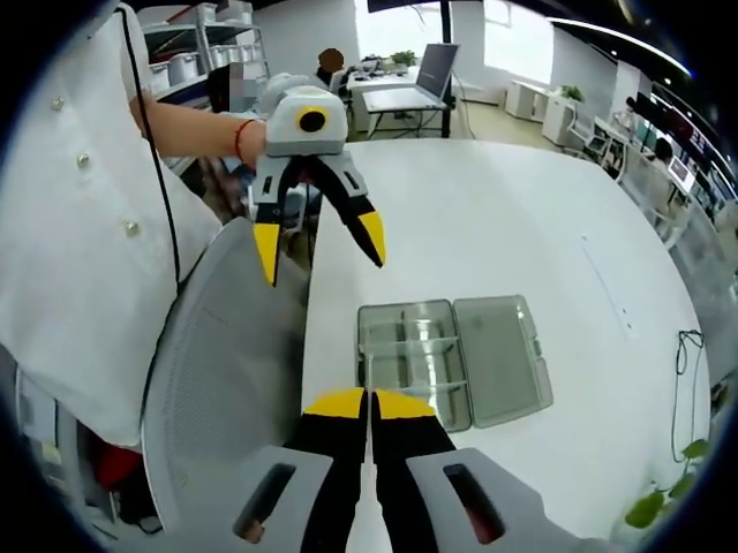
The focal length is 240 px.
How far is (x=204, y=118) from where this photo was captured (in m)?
0.216

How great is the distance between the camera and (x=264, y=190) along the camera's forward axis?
0.184 meters

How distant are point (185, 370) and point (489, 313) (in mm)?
378

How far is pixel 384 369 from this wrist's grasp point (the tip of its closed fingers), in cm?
17.6

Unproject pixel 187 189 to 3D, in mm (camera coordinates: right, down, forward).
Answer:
(-214, -108, 211)

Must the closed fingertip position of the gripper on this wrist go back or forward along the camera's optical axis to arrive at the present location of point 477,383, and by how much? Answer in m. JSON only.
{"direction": "forward", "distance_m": 0.122}

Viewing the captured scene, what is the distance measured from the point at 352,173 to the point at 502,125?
3927 mm

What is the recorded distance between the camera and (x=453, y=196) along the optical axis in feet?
1.606

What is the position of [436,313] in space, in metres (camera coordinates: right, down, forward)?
(0.086, 0.042, 0.308)

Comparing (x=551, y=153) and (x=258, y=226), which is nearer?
(x=258, y=226)

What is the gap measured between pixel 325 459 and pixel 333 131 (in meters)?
0.232

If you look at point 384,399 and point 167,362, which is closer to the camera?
point 384,399

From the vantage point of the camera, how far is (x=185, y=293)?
21.4 cm

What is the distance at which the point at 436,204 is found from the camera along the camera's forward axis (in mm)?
476

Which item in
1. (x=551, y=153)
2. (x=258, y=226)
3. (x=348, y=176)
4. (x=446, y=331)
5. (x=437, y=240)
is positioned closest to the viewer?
(x=258, y=226)

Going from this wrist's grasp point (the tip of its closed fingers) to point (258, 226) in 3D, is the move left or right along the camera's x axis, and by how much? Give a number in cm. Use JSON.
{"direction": "left", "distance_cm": 9.1}

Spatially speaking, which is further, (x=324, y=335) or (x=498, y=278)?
(x=498, y=278)

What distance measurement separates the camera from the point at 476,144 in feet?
2.172

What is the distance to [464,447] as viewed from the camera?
22.5cm

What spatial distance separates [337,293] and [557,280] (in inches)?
15.26

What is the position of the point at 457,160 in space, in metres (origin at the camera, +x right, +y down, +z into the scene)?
(0.243, -0.338, 0.589)

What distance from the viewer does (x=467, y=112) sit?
10.014 ft

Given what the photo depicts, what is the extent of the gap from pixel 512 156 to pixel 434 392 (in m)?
0.749

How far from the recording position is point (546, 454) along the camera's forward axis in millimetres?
193

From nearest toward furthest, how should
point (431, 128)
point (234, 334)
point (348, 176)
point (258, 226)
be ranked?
point (258, 226)
point (348, 176)
point (234, 334)
point (431, 128)

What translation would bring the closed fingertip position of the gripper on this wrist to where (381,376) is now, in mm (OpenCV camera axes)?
(10, 56, 164)

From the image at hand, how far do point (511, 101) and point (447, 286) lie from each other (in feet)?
15.786
